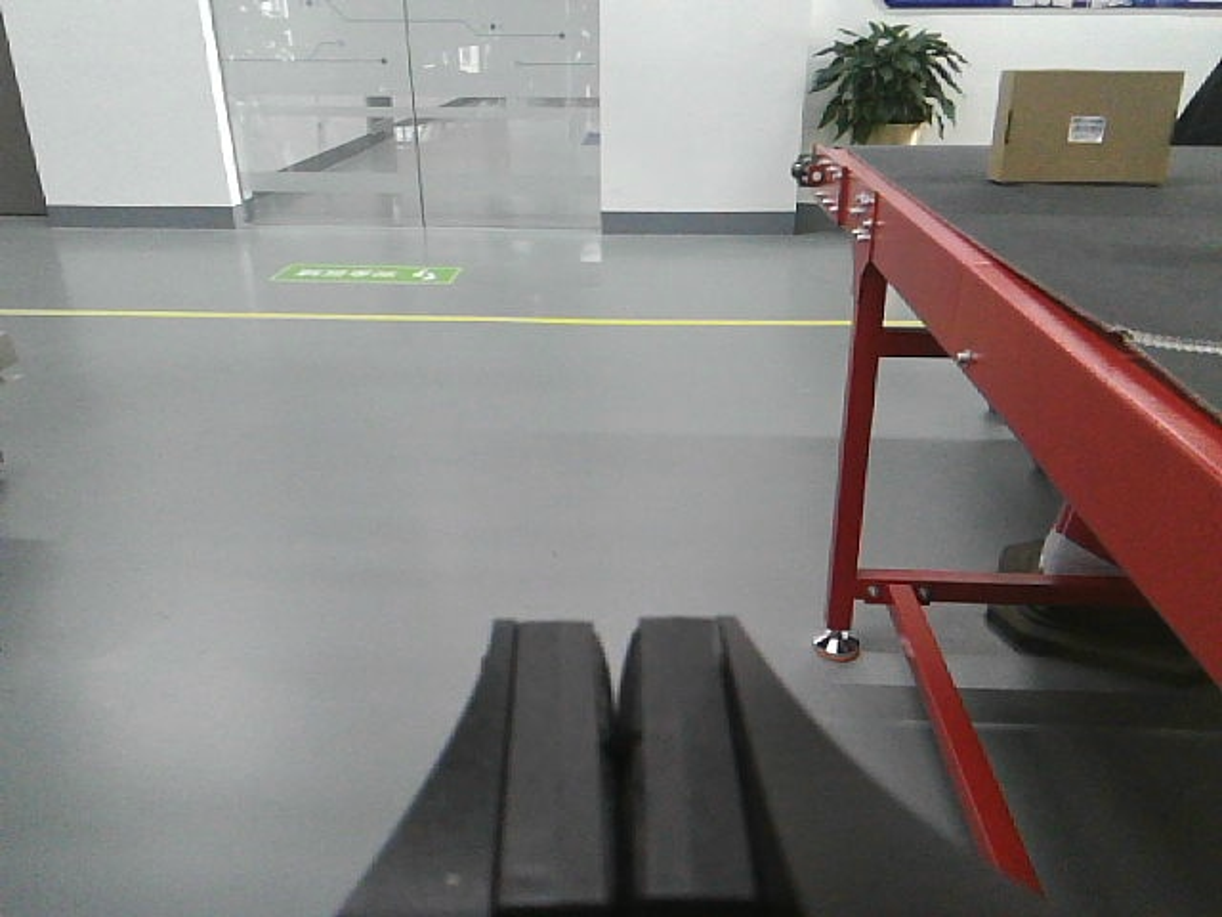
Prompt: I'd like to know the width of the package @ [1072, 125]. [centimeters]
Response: approx. 15.4 cm

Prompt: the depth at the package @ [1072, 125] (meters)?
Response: approx. 1.411 m

